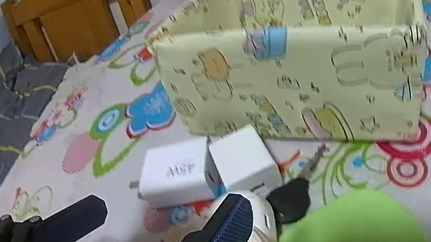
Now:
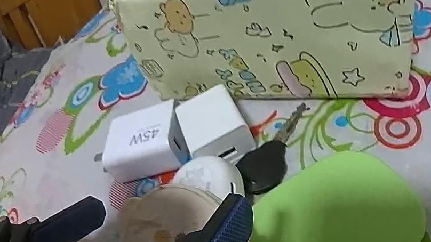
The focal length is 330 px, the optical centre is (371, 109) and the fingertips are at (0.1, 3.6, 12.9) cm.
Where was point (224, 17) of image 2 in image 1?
[258, 70]
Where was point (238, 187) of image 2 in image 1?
[270, 218]
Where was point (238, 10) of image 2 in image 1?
[271, 65]
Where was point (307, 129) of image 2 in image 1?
[328, 168]
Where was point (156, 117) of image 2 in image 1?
[191, 152]
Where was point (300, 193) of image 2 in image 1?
[321, 223]
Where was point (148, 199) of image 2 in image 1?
[182, 225]
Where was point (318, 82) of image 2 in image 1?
[338, 127]
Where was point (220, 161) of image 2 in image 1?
[253, 195]
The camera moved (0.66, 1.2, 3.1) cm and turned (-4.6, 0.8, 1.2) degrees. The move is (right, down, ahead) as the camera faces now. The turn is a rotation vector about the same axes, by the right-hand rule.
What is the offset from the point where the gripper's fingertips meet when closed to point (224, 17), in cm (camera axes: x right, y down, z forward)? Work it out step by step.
Same point in image 1: (258, 70)
Lens distortion: too large to triangulate
Depth ≈ 16.8 cm
Right of the camera ≈ -8.3 cm
Down from the camera ≈ -5.2 cm
Offset = (right, down, depth) - fingertips = (-8.3, -5.2, 16.8) - (0.1, 3.6, 12.9) = (-8.4, -8.8, 3.9) cm
Between the fingers? no
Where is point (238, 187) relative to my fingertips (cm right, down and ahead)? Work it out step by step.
Same point in image 1: (270, 218)
Lens distortion: too large to triangulate
Depth ≈ 15.5 cm
Right of the camera ≈ -6.8 cm
Down from the camera ≈ 4.0 cm
Offset = (right, down, depth) - fingertips = (-6.8, 4.0, 15.5) - (0.1, 3.6, 12.9) = (-6.9, 0.4, 2.6) cm
Between the fingers? no
